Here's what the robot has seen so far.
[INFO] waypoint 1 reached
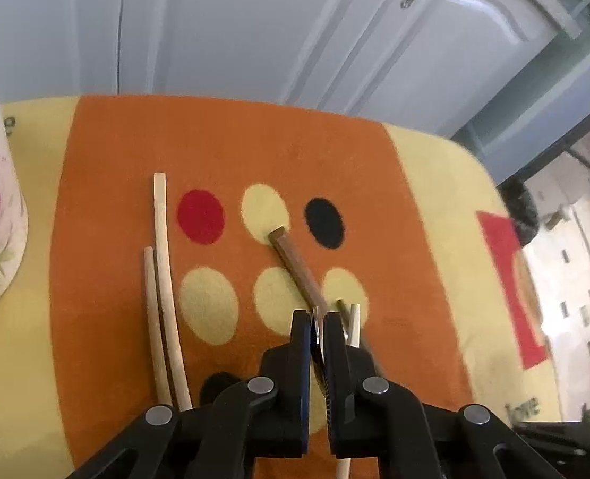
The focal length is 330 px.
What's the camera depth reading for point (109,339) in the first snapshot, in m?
The z-distance from the camera to point (109,339) in the first snapshot is 0.138 m.
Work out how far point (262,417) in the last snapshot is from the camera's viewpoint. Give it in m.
Judging by eye, point (262,417) in the last snapshot is 0.072 m from the camera.
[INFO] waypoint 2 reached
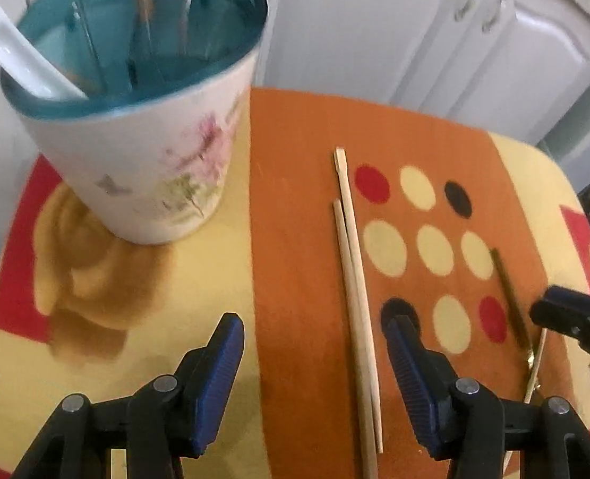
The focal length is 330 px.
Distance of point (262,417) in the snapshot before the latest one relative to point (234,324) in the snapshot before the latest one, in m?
The estimated distance from point (262,417) in the snapshot before the latest one to point (234,324) in the snapshot before the latest one is 0.096 m.
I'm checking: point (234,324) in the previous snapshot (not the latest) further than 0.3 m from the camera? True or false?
false
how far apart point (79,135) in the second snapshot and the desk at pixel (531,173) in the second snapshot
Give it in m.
The distance of point (79,135) in the second snapshot from the desk at pixel (531,173) in the second snapshot is about 0.407 m.
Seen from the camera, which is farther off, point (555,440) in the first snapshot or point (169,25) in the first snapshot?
Of point (555,440) in the first snapshot and point (169,25) in the first snapshot, the camera is farther from point (169,25) in the first snapshot.
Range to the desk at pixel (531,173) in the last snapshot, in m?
The z-distance from the camera to the desk at pixel (531,173) in the last snapshot is 0.300 m.
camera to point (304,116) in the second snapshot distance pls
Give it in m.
The distance between the lens and point (304,116) in the second snapshot is 0.258 m.
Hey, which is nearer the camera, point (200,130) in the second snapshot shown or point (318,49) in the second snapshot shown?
Checking point (200,130) in the second snapshot shown against point (318,49) in the second snapshot shown, the one with less depth is point (200,130) in the second snapshot shown.
